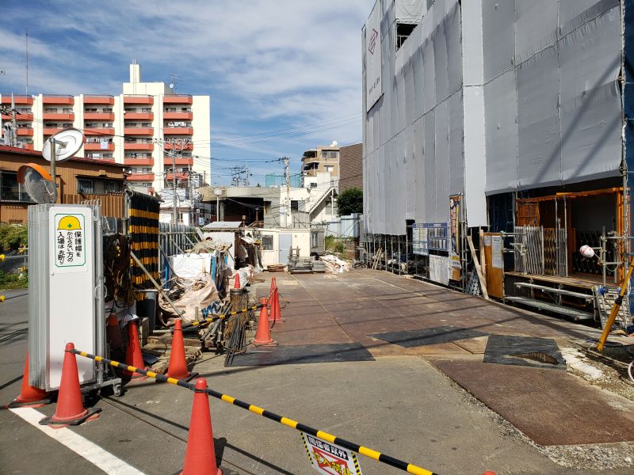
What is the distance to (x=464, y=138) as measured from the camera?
17.0 metres

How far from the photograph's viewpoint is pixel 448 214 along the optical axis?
18656 mm

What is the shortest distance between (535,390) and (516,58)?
12.0 m

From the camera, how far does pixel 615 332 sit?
9406 millimetres

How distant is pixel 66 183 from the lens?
102ft

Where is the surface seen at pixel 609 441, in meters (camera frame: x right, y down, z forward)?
(2.95, 2.06, 4.65)

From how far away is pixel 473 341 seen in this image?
9.05m

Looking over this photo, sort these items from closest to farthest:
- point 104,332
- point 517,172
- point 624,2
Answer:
point 104,332 < point 624,2 < point 517,172

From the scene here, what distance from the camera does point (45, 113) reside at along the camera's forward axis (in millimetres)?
67562

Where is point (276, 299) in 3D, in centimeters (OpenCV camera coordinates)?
(-101, 157, 1159)

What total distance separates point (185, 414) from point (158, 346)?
146 inches

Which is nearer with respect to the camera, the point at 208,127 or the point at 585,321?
the point at 585,321

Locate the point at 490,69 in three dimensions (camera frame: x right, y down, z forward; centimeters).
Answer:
(616, -599, 1636)

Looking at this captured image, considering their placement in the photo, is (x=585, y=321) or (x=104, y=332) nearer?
(x=104, y=332)

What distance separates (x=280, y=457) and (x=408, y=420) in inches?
64.2

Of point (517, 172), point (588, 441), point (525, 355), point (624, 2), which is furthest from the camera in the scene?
point (517, 172)

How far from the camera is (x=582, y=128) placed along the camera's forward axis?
11680 mm

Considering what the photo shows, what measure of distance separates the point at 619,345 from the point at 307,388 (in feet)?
19.4

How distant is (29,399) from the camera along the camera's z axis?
18.5ft

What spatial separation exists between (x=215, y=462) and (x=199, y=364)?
3811mm

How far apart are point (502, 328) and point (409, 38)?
17.9 metres

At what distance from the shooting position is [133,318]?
7.20 meters
